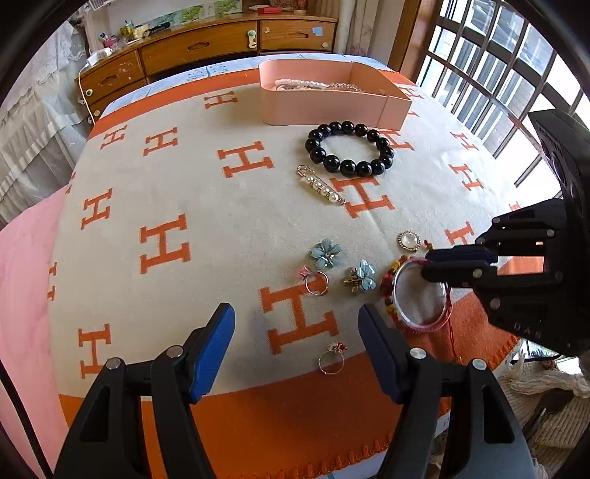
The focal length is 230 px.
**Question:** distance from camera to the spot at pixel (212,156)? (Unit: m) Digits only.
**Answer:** 0.205

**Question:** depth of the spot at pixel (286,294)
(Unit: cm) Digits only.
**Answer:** 15.1

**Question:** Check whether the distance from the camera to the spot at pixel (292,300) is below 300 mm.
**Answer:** Yes

